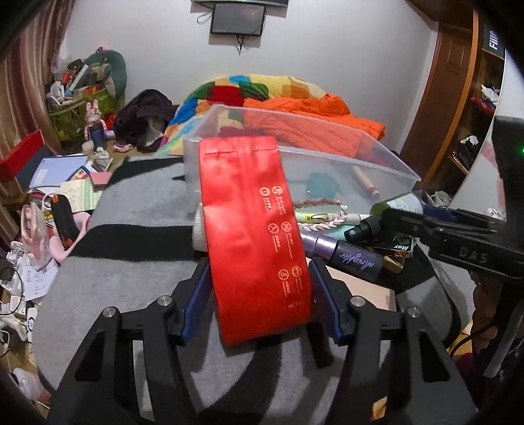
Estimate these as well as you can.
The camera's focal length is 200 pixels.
Input: In terms of the image's left and right, which way does the bottle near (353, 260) go to reach the red foil pouch?
A) left B) right
Output: A
Input: Given a maximum jaw aperture of 10 centimeters, is the red foil pouch too wide to be grasped between the jaws?
A) Yes B) No
Output: B
